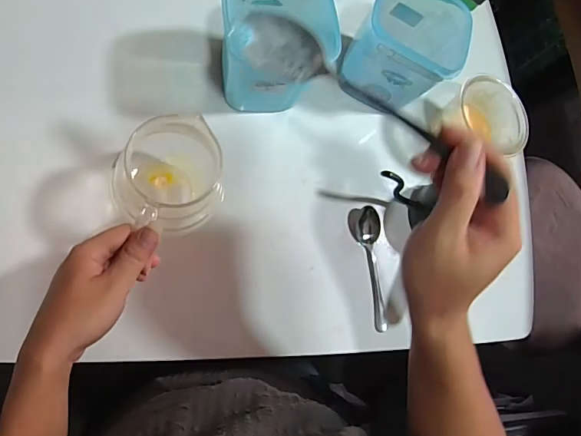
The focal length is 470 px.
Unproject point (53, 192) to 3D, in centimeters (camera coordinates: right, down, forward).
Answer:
(-25.5, -3.4, 47.0)

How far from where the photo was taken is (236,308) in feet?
1.596

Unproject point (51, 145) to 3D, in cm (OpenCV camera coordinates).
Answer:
(-26.0, -8.8, 47.6)

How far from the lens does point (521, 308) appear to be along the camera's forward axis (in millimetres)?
564

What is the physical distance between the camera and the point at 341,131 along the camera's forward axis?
53.9 cm

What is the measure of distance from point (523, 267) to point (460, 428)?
1.067 ft

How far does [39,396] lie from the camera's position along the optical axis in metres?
0.290

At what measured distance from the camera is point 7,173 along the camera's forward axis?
0.463 m

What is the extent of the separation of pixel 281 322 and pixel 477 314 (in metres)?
0.247

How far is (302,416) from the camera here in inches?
13.51

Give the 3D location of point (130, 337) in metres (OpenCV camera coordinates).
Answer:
(-0.164, 0.123, 0.455)

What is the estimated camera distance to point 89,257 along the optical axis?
12.98 inches

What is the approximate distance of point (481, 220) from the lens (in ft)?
0.861

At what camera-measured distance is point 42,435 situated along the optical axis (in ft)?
0.970
